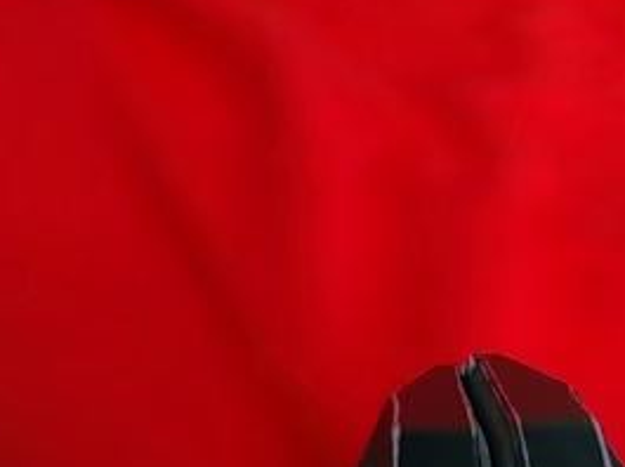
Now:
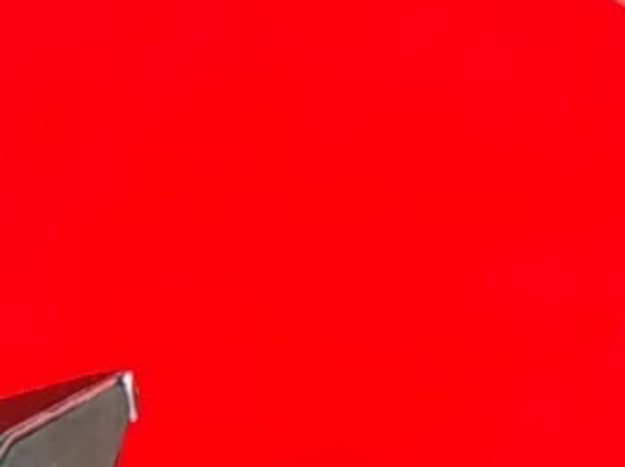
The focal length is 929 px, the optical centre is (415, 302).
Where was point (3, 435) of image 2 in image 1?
on the gripper
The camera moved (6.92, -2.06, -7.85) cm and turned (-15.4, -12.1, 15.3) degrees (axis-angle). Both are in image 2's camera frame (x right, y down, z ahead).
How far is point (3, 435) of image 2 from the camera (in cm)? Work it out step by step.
Match in image 1: it moves with the camera, so can't triangulate
Estimated depth: about 7.2 cm
